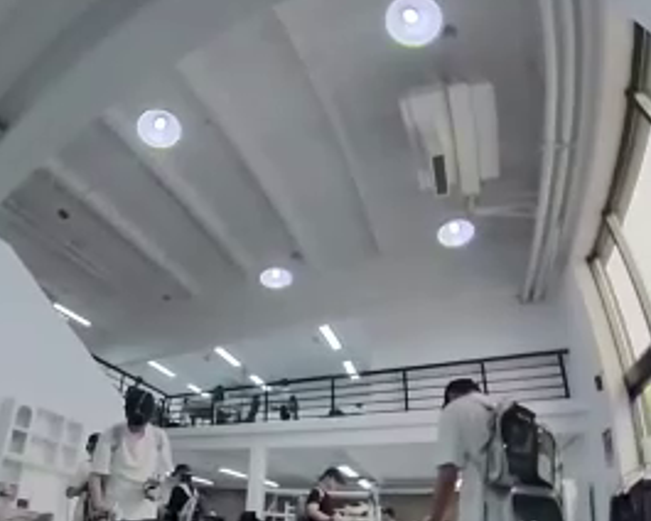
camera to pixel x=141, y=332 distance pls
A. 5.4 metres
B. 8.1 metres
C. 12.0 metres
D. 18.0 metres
B. 8.1 metres
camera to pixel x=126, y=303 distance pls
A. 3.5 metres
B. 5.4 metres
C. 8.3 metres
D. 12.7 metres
C. 8.3 metres
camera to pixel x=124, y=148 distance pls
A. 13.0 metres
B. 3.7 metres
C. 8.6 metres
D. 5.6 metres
D. 5.6 metres
